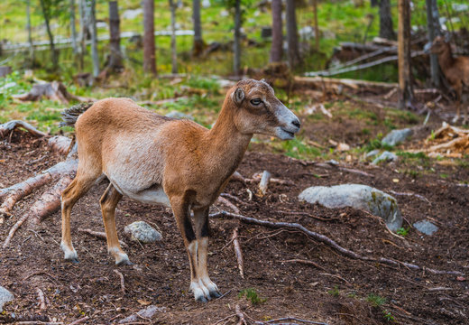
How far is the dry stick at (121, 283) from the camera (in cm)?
557.6
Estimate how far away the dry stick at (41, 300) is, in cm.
499.2
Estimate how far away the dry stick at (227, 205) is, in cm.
800.0
